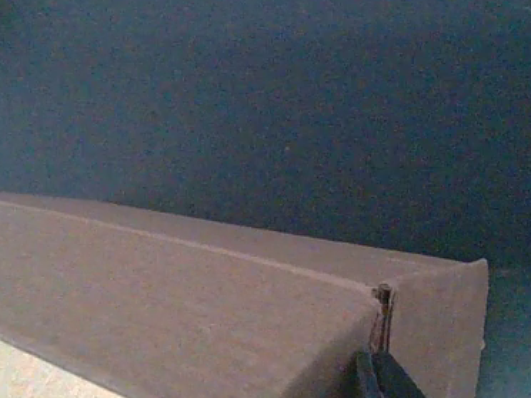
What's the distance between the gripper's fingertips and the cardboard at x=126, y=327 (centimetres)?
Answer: 3.4
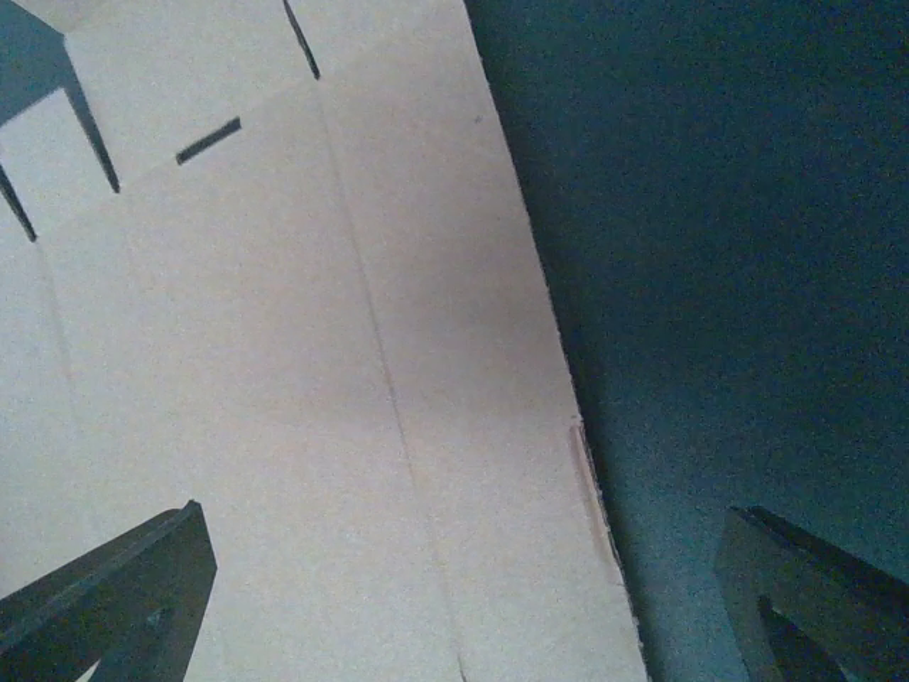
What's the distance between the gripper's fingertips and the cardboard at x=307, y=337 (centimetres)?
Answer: 9.1
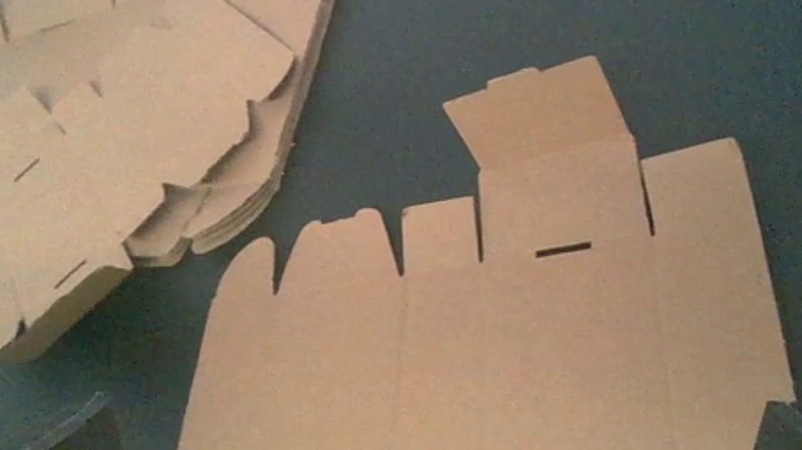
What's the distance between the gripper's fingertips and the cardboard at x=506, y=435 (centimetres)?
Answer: 24.8
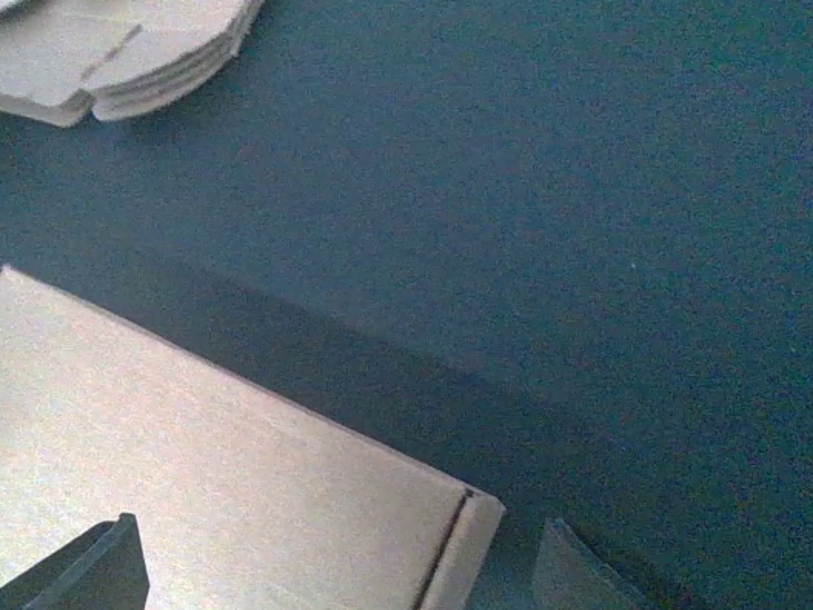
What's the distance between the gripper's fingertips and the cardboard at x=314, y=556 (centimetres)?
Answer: 4.8
